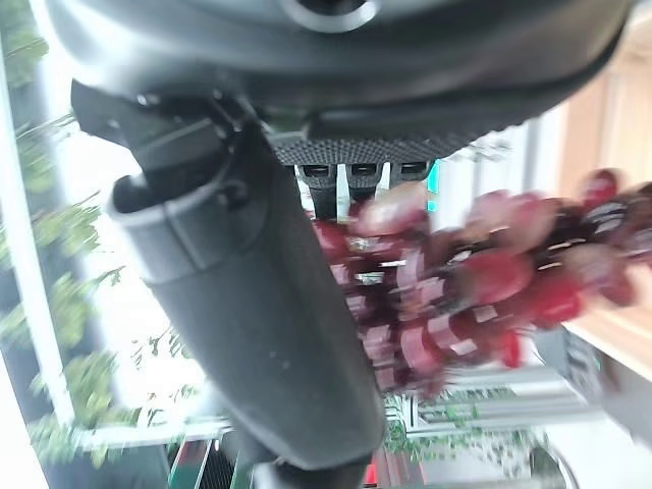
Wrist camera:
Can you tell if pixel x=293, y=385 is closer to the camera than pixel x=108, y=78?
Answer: no
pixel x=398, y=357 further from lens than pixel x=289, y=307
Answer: yes
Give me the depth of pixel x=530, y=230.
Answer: 11.7 cm
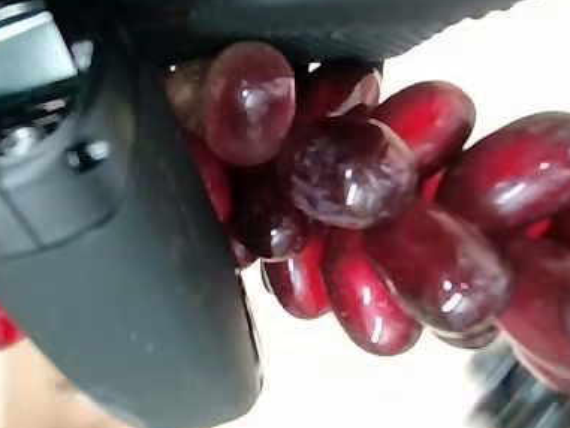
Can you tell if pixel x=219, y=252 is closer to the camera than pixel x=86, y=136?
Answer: no
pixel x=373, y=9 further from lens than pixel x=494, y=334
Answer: no
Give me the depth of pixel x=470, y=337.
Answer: 8.8 cm
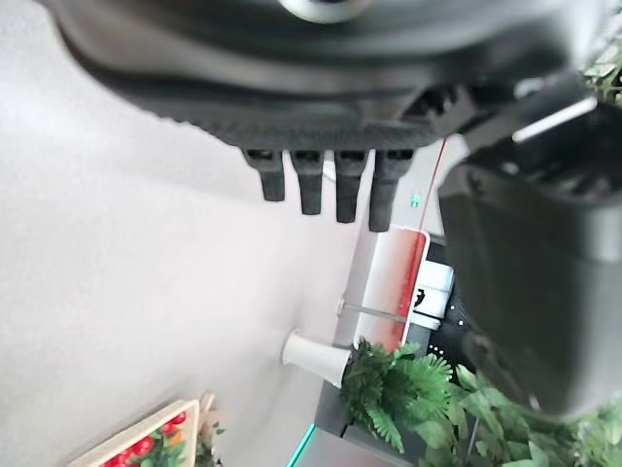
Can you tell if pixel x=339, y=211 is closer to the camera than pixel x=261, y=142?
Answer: no
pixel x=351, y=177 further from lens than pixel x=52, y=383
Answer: no
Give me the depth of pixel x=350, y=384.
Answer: 164.6 cm
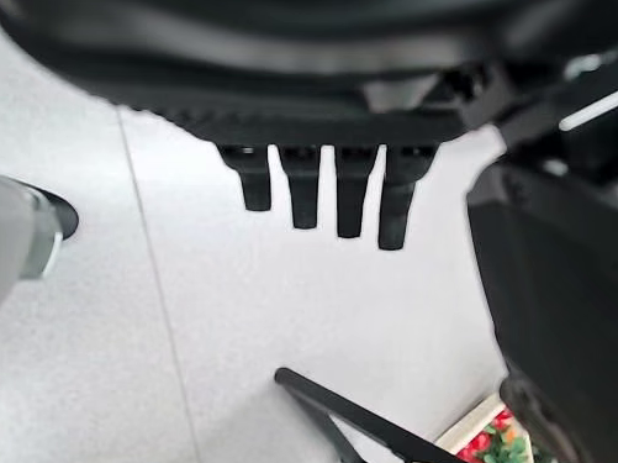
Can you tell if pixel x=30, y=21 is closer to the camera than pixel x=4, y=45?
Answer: yes
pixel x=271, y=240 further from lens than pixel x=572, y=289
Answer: yes
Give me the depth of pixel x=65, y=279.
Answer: 48.0 cm
